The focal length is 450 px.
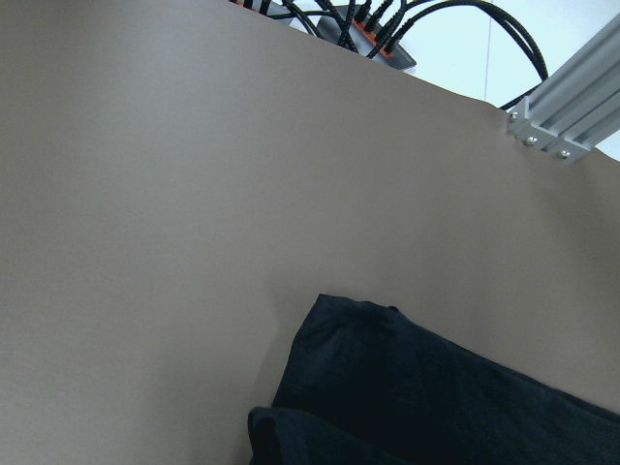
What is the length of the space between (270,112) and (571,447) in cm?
30.4

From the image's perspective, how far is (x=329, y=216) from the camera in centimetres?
31.7

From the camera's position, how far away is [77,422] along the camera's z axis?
0.227 metres

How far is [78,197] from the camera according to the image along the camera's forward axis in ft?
0.898

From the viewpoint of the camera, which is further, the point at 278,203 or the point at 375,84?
the point at 375,84

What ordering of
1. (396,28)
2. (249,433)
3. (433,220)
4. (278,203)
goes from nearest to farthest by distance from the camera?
(249,433), (278,203), (433,220), (396,28)

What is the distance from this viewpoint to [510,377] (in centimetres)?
29.5

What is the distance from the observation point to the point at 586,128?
0.353 meters

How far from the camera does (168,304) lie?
26.2cm

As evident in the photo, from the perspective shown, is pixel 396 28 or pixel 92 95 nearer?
pixel 92 95

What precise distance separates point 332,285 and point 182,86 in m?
0.180

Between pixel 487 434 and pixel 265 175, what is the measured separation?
21.9cm

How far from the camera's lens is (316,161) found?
1.092 feet

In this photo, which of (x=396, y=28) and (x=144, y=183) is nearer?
(x=144, y=183)

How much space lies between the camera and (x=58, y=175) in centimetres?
27.5

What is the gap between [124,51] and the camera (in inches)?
12.82

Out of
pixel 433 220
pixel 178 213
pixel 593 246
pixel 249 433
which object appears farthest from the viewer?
pixel 593 246

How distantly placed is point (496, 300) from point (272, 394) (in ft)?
0.577

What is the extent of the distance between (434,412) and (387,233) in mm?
121

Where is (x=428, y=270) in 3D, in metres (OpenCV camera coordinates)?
(0.084, 0.025, 0.321)

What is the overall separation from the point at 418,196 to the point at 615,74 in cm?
15.5

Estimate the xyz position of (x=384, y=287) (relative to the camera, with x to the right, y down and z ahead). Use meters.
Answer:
(0.050, 0.035, 0.306)

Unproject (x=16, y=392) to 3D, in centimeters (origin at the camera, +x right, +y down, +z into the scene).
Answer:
(-14.7, 7.9, 22.5)
